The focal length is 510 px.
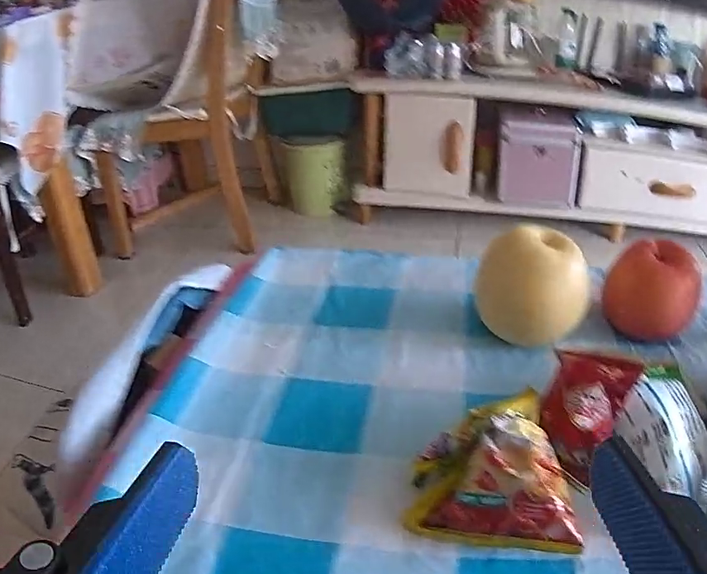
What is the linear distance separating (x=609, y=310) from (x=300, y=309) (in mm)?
232

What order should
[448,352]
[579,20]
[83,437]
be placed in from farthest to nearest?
[579,20] > [448,352] > [83,437]

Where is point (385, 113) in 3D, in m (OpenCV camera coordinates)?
(0.084, -0.482, 1.358)

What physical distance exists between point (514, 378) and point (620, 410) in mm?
83

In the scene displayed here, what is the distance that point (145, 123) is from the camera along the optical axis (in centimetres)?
125.4

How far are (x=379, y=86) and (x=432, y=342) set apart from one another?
44.25 inches

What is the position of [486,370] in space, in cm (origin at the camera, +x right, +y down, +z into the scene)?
(8.6, 5.4, 32.0)

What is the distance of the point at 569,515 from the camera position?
0.627ft

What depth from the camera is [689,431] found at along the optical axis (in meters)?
0.224

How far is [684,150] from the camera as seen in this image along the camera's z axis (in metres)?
1.197

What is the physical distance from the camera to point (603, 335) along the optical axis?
33.9 cm

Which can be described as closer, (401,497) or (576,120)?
(401,497)

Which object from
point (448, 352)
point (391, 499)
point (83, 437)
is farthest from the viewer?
point (448, 352)

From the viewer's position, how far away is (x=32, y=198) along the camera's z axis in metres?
1.134

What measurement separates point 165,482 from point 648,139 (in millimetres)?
1505

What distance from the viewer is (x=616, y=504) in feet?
0.290

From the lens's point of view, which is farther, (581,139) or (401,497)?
(581,139)

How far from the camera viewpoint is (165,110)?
1242 millimetres

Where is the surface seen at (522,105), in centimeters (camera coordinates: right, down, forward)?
(48.0, -53.3, 135.6)

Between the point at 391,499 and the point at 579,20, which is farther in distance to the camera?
the point at 579,20

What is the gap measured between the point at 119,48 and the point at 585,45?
139.3 centimetres

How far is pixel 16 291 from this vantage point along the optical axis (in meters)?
1.171

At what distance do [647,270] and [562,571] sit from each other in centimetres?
21.3
